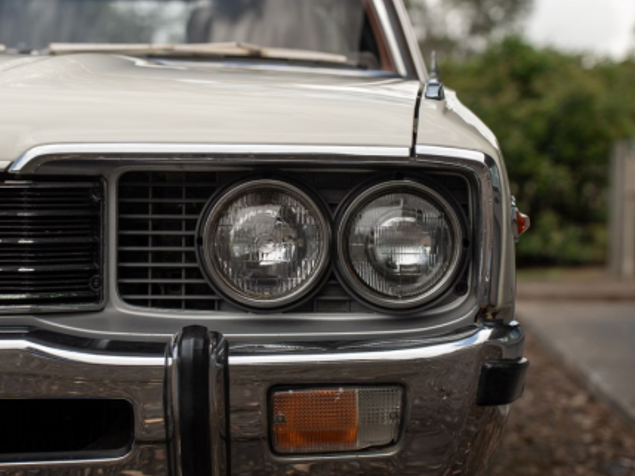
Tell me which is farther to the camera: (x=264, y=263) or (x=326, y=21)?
(x=326, y=21)

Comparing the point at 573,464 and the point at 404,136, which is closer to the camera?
the point at 404,136

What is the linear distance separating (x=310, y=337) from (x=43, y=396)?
1.47 ft

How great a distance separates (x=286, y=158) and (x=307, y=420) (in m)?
0.44

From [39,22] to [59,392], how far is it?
1407mm

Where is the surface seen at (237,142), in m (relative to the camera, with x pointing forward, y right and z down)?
(1.58, -0.14, -0.16)

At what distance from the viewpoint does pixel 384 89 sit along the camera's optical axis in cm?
192

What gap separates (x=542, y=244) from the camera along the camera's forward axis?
16554 millimetres

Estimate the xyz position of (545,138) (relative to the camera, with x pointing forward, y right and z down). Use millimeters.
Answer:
(17068, 4167, -1827)

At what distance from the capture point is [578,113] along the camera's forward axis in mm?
17086

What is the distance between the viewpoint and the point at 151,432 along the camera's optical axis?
150cm

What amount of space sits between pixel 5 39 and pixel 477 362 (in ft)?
5.35

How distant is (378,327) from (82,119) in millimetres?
626

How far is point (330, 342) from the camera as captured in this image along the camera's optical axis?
1575 millimetres

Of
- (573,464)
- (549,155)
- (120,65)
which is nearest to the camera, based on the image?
(120,65)

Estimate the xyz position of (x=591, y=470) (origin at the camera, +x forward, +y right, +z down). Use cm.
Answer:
(377, 110, 94)

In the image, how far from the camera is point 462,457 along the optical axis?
162cm

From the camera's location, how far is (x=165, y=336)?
160cm

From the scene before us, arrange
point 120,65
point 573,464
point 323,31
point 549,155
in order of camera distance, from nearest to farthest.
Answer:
point 120,65 → point 323,31 → point 573,464 → point 549,155

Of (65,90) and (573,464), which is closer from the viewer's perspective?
(65,90)

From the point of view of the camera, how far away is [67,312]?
1.63 meters

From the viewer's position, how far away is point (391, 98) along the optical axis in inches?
71.1

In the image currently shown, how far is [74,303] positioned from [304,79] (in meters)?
0.68
